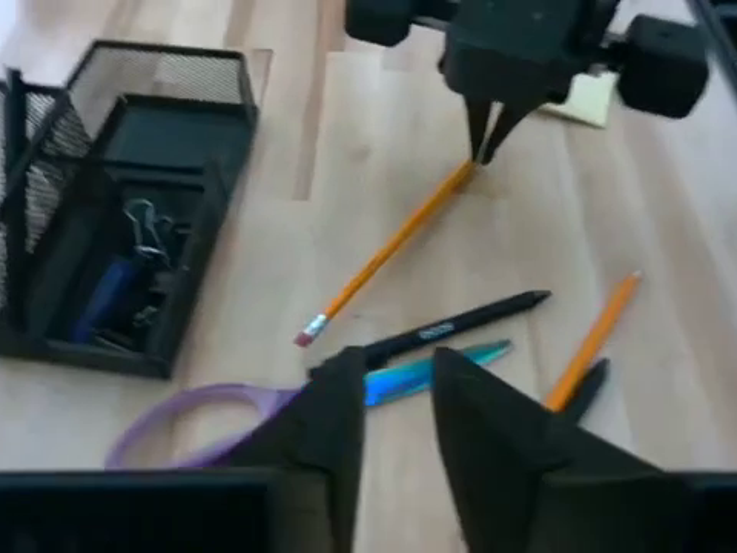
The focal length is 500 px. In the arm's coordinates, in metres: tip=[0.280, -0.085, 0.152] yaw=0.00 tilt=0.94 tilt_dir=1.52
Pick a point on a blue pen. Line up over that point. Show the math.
Blue pen: pixel (398, 380)
Spot straight below the gripper: (354, 499)
Gap right in the picture ≈ 0.022 m
Gap up in the picture ≈ 0.056 m
Picture right, in the arm's axes = (cos(yaw), sin(yaw)) = (cos(0.00), sin(0.00)) = (1.000, 0.000)
Picture up, in the arm's axes = (-sin(yaw), cos(yaw)) = (0.000, 1.000)
Move = gap right × picture right + gap up × picture up = 0.022 × (1.000, 0.000) + 0.056 × (0.000, 1.000) = (0.022, 0.056) m
Target = tip + move = (0.280, -0.085) + (0.022, 0.056) = (0.302, -0.029) m
Length of the move = √(0.022² + 0.056²) = 0.060 m
Lined up before the move (within 0.02 m)? 0.060 ≥ 0.02, so no
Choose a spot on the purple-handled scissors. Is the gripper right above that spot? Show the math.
Purple-handled scissors: pixel (191, 430)
Spot straight below the gripper: (354, 499)
Gap right in the picture ≈ -0.082 m
Gap up in the picture ≈ 0.031 m
Picture right, in the arm's axes = (cos(yaw), sin(yaw)) = (cos(0.00), sin(0.00)) = (1.000, 0.000)
Picture up, in the arm's axes = (-sin(yaw), cos(yaw)) = (0.000, 1.000)
Move = gap right × picture right + gap up × picture up = -0.082 × (1.000, 0.000) + 0.031 × (0.000, 1.000) = (-0.082, 0.031) m
Target = tip + move = (0.280, -0.085) + (-0.082, 0.031) = (0.198, -0.054) m
Length of the move = √((-0.082)² + 0.031²) = 0.088 m
Lined up (within 0.02 m)? 0.088 ≥ 0.02, so no
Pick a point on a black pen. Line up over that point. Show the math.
Black pen: pixel (456, 321)
Spot straight below the gripper: (354, 499)
Gap right in the picture ≈ 0.055 m
Gap up in the picture ≈ 0.089 m
Picture right, in the arm's axes = (cos(yaw), sin(yaw)) = (cos(0.00), sin(0.00)) = (1.000, 0.000)
Picture up, in the arm's axes = (-sin(yaw), cos(yaw)) = (0.000, 1.000)
Move = gap right × picture right + gap up × picture up = 0.055 × (1.000, 0.000) + 0.089 × (0.000, 1.000) = (0.055, 0.089) m
Target = tip + move = (0.280, -0.085) + (0.055, 0.089) = (0.335, 0.004) m
Length of the move = √(0.055² + 0.089²) = 0.105 m
Lined up before the move (within 0.02 m)? 0.105 ≥ 0.02, so no
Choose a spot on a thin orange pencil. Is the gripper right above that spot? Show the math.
Thin orange pencil: pixel (390, 248)
Spot straight below the gripper: (354, 499)
Gap right in the picture ≈ 0.021 m
Gap up in the picture ≈ 0.138 m
Picture right, in the arm's axes = (cos(yaw), sin(yaw)) = (cos(0.00), sin(0.00)) = (1.000, 0.000)
Picture up, in the arm's axes = (-sin(yaw), cos(yaw)) = (0.000, 1.000)
Move = gap right × picture right + gap up × picture up = 0.021 × (1.000, 0.000) + 0.138 × (0.000, 1.000) = (0.021, 0.138) m
Target = tip + move = (0.280, -0.085) + (0.021, 0.138) = (0.301, 0.053) m
Length of the move = √(0.021² + 0.138²) = 0.140 m
Lined up (within 0.02 m)? 0.140 ≥ 0.02, so no
